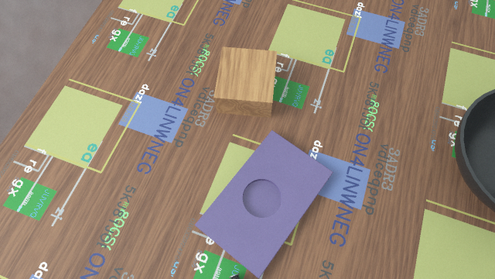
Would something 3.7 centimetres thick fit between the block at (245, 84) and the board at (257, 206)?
No.

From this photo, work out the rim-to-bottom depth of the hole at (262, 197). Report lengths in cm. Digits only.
0.5

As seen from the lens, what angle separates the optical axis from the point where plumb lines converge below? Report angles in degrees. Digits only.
23

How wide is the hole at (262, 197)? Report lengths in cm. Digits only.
3.6

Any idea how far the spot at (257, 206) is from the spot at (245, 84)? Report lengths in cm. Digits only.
11.7

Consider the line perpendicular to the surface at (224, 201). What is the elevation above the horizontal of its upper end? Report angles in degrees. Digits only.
90

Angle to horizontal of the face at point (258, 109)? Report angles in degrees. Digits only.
90

